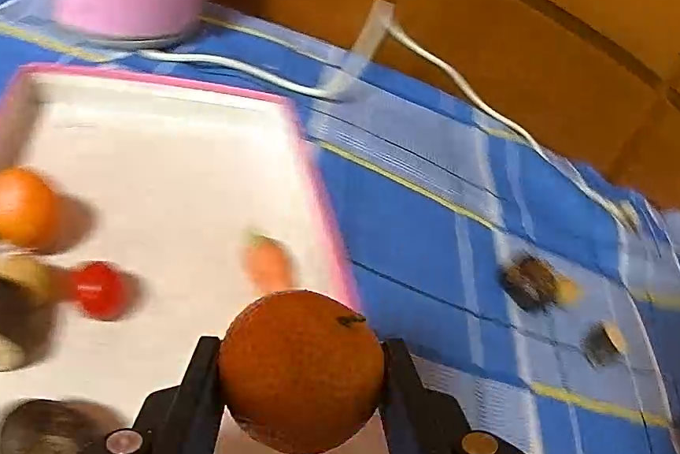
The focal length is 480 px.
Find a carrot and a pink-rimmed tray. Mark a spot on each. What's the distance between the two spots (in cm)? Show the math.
Carrot: at (270, 265), depth ≈ 23.9 cm
Pink-rimmed tray: at (162, 131), depth ≈ 31.4 cm
Difference across the image ≈ 11.4 cm
Depth difference = 31.4 - 23.9 = 7.5 cm
Distance = sqrt(difference across the image^2 + depth difference^2) = sqrt(11.4^2 + 7.5^2) = 13.6 cm
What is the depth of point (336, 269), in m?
0.239
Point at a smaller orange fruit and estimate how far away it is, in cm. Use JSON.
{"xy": [20, 206], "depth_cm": 19.2}
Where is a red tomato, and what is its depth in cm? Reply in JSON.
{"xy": [99, 290], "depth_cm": 19.3}
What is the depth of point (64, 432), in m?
0.142
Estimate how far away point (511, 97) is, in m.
0.552
